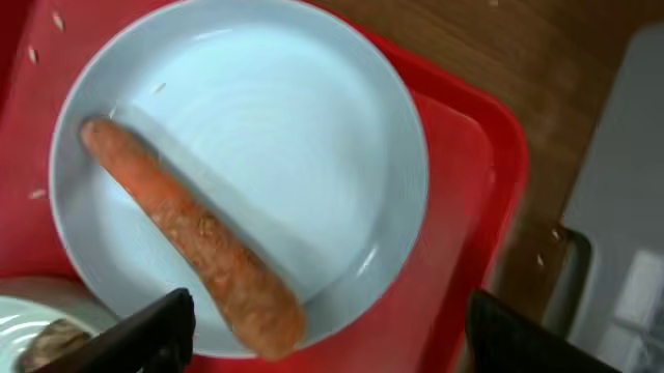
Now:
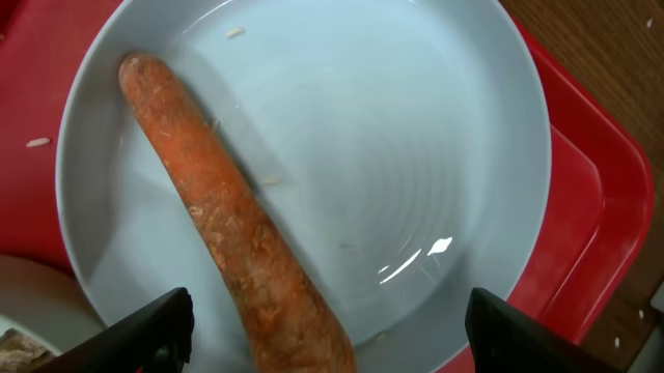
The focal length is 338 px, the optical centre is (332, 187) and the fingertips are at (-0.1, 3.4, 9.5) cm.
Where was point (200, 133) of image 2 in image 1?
[146, 164]
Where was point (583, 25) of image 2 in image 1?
[440, 17]
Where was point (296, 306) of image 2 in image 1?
[240, 270]
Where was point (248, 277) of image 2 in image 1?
[201, 256]
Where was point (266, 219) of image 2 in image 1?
[208, 214]
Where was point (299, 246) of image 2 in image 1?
[244, 230]
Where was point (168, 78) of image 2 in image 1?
[115, 131]
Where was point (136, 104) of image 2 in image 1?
[97, 153]
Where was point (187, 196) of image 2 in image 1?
[147, 209]
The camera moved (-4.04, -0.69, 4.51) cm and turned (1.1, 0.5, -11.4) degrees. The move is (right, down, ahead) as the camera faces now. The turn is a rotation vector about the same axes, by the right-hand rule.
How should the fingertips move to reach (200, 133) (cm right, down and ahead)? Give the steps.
In image 1: (146, 164)
Lens distortion: small
Without the rotation = (146, 164) rotated by (-1.1, -0.5, 11.4) degrees = (150, 134)
Shift in x = 150 - 200 = -50 px
Pixels from centre = 150 - 332 = -182 px
Depth = (focal length × move right - pixels from centre × move ahead) / shift = (338 × (-4.04) - (-182) × 4.51) / (-50) = (-1365.52 - (-820.82)) / (-50) = -544.7 / (-50) = 10.9 cm
Right of the camera = (x - centre x) × depth / focal length = (200 - 332) × 10.9 / 338 = -4.3 cm
Down from the camera = (y - centre y) × depth / focal length = (133 - 187) × 10.9 / 338 = -1.7 cm
Offset = (right, down, depth) - fingertips = (-4.3, -1.7, 10.9) - (-0.1, 3.4, 9.5) = (-4.2, -5.1, 1.4) cm
Between the fingers? no
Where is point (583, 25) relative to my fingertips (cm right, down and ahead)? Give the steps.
In image 1: (440, 17)
Lens distortion: small
Without the rotation = (440, 17) rotated by (-1.1, -0.5, 11.4) degrees = (466, 50)
Shift in x = 466 - 583 = -117 px
Pixels from centre = 466 - 332 = 134 px
Depth = (focal length × move right - pixels from centre × move ahead) / shift = (338 × (-4.04) - 134 × 4.51) / (-117) = (-1365.52 - 604.34) / (-117) = -1969.86 / (-117) = 16.8 cm
Right of the camera ≈ 12.7 cm
Down from the camera ≈ -8.2 cm
Offset = (right, down, depth) - fingertips = (12.7, -8.2, 16.8) - (-0.1, 3.4, 9.5) = (12.8, -11.6, 7.3) cm
Between the fingers? no
